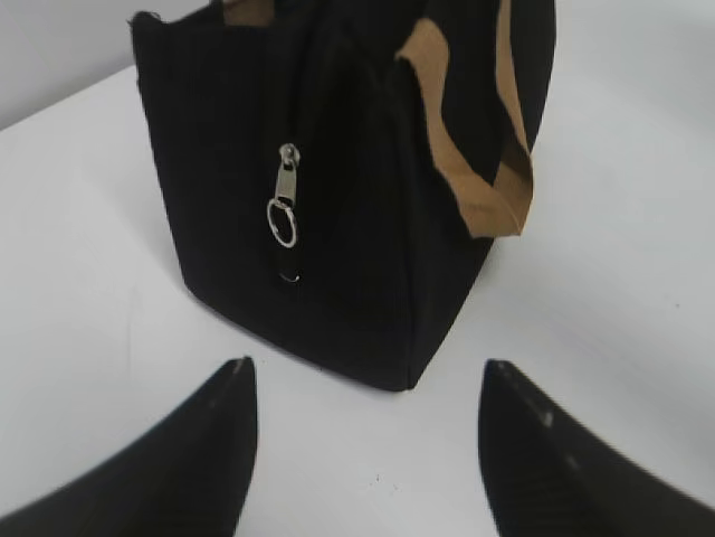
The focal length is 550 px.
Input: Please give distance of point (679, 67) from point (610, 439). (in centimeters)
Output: about 33.4 centimeters
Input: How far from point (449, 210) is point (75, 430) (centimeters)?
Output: about 23.1 centimeters
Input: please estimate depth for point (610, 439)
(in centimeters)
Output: about 28.8 centimeters
